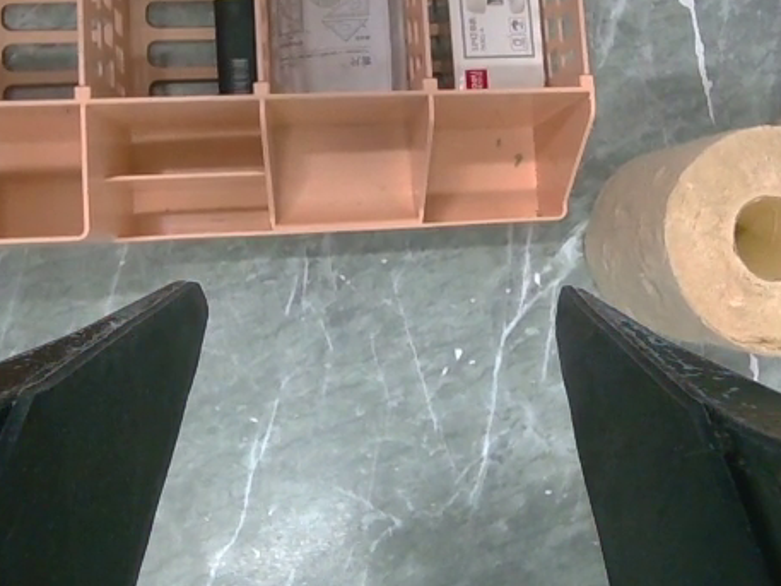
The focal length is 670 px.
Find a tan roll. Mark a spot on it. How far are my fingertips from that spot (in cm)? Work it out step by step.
Where the fingertips would meet: pixel (408, 306), depth ≈ 14.9 cm
Tan roll: pixel (730, 238), depth ≈ 31.9 cm
Ahead = object depth - fingertip depth = 31.9 - 14.9 = 17.0 cm
Right of the fingertips ≈ 15.6 cm
Down from the fingertips ≈ -1.1 cm
Total distance = sqrt(ahead^2 + right^2 + down^2) = sqrt(17.0^2 + 15.6^2 + (-1.1)^2) = 23.1 cm
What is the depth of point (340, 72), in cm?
38.5
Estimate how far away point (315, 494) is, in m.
0.39
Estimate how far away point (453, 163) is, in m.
0.41
